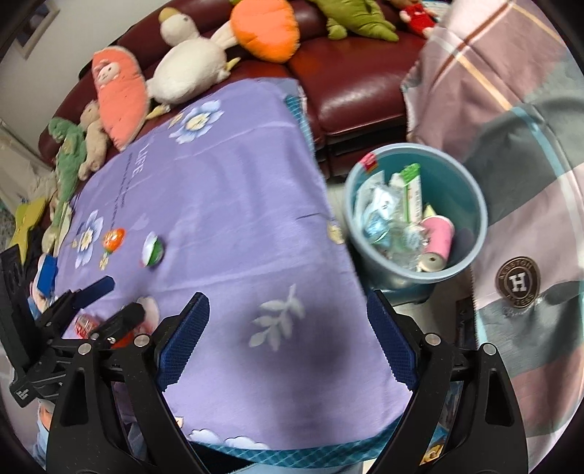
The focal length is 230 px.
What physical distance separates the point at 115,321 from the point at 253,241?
0.176 metres

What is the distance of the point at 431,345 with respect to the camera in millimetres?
64

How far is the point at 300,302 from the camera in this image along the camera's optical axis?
0.221 m

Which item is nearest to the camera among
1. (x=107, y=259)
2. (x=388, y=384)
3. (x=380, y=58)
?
(x=388, y=384)

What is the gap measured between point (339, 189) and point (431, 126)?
1.716ft

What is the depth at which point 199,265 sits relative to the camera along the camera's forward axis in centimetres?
27.2

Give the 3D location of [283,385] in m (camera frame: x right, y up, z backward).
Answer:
(-0.005, -0.152, -0.190)

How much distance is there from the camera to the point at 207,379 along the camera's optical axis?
21.0cm

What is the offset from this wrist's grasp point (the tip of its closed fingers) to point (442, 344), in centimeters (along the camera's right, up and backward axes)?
(5.8, -0.5, 6.6)

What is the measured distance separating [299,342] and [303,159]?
0.852ft

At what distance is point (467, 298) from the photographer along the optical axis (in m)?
0.500

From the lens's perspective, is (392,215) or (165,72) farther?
(165,72)

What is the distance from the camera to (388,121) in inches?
19.22

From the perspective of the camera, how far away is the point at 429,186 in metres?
0.361

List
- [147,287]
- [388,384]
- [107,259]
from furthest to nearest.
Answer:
[107,259], [147,287], [388,384]

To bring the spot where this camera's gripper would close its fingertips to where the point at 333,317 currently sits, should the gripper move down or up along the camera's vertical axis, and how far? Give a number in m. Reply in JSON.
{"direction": "down", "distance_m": 0.047}

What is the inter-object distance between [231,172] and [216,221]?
0.265 feet

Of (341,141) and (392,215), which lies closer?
(392,215)

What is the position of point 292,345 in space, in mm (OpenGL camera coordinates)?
(4, -111, -206)

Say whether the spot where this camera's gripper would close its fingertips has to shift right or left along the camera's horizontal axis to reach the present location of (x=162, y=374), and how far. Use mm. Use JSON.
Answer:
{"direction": "left", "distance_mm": 45}

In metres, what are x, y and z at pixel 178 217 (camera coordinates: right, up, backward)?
(-0.170, 0.028, -0.318)

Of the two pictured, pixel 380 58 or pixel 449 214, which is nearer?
pixel 449 214

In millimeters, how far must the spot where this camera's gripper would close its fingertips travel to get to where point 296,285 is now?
102

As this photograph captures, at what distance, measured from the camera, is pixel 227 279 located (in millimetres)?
254

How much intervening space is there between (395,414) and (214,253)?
0.973 ft

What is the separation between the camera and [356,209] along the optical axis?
13.71 inches
